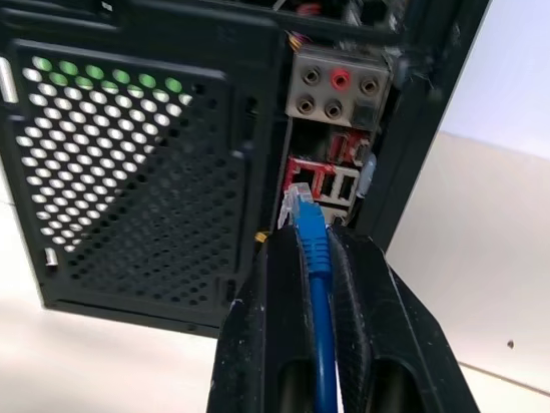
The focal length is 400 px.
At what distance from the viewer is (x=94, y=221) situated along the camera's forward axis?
7.92 inches

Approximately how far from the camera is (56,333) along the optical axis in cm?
23.5

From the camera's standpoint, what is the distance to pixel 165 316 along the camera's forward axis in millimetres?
244

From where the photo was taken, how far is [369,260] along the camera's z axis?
7.5 cm

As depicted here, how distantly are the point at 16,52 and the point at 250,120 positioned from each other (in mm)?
97

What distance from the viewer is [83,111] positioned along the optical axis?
0.544ft

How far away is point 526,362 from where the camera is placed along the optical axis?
0.269m

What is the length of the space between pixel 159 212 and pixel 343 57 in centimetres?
11.1

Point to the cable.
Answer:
(319,313)

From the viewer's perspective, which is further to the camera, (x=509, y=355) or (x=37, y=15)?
(x=509, y=355)

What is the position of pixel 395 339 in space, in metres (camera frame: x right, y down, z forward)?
(0.019, 0.021, 0.062)

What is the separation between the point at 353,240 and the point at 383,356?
0.087 feet

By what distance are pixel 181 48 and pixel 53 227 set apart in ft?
0.395

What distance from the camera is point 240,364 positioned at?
6.0 cm

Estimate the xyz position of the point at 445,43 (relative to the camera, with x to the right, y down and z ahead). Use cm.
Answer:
(6.1, -5.8, 14.0)

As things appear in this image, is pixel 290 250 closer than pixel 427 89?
Yes

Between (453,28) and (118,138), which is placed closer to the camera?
(453,28)

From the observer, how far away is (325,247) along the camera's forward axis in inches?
3.47
